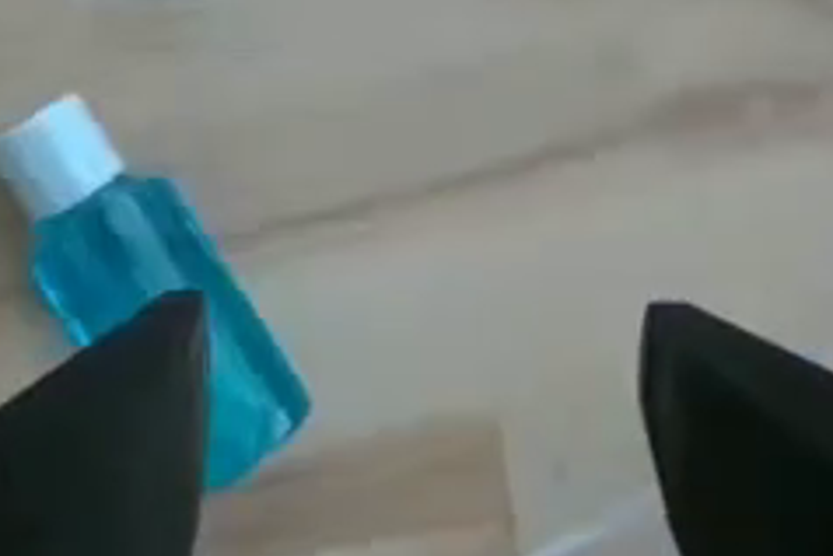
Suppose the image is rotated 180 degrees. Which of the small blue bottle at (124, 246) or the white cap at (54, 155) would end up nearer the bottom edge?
the white cap
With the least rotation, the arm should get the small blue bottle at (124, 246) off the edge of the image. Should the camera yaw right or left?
right
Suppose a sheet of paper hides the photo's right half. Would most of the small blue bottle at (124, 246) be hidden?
no
